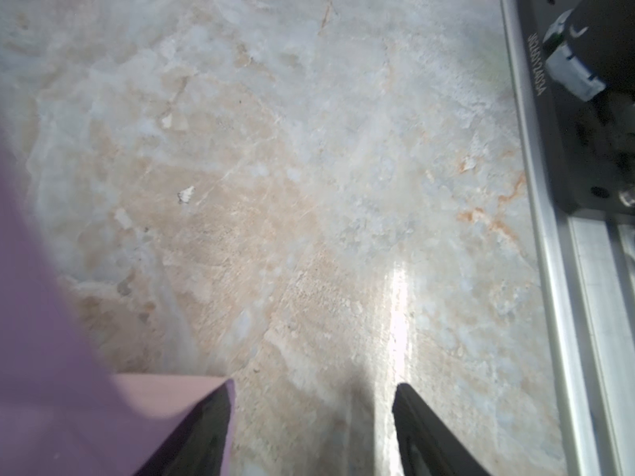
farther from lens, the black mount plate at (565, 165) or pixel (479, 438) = the black mount plate at (565, 165)
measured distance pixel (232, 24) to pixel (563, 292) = 24 centimetres
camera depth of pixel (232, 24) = 17 centimetres
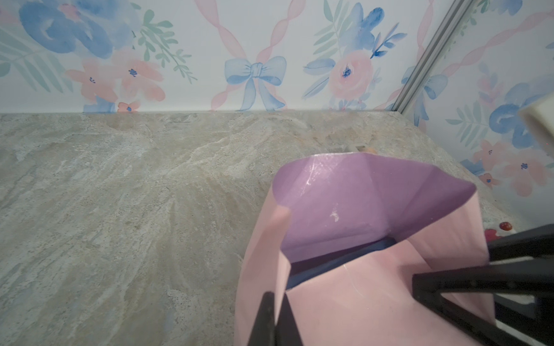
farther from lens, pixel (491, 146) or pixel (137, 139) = pixel (491, 146)
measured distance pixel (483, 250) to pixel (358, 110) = 55 centimetres
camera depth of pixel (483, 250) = 13 centimetres
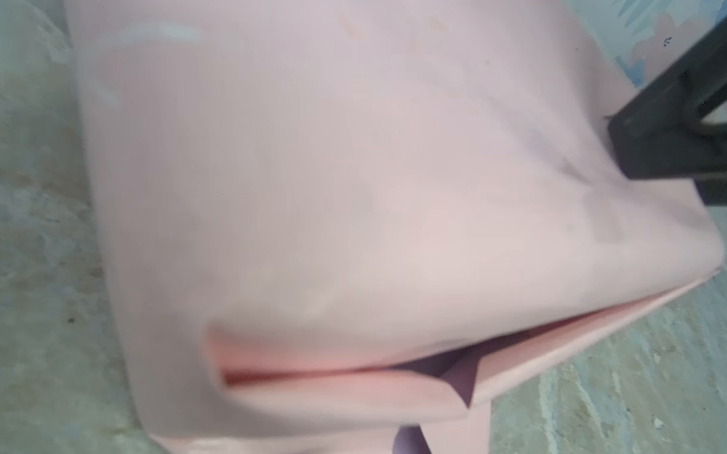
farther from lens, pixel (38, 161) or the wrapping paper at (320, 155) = pixel (38, 161)
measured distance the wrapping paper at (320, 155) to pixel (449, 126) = 3 centimetres
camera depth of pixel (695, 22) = 53 centimetres
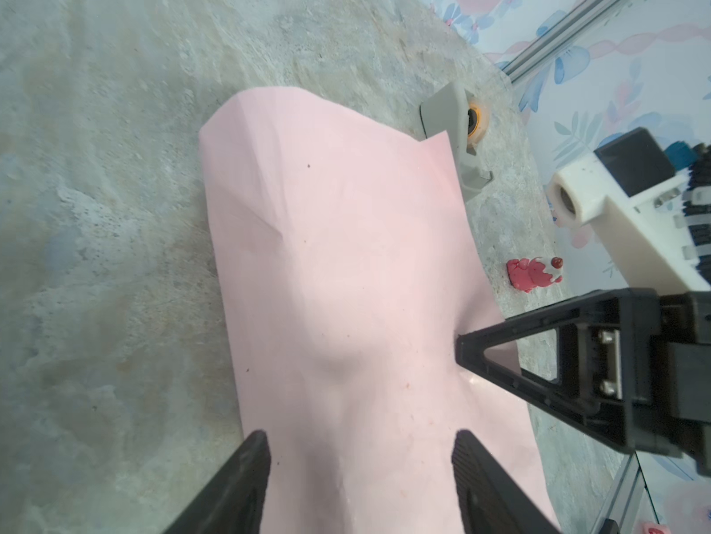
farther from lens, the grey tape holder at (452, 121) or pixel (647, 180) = the grey tape holder at (452, 121)
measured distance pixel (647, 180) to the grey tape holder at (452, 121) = 22 centimetres
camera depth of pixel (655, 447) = 12 centimetres
